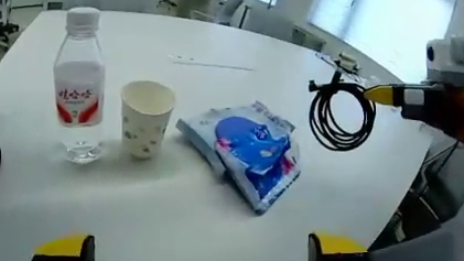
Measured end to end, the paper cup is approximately 95 mm.
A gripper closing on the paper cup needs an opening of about 51 mm.
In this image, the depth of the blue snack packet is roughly 344 mm.
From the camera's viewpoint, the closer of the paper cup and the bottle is the bottle.
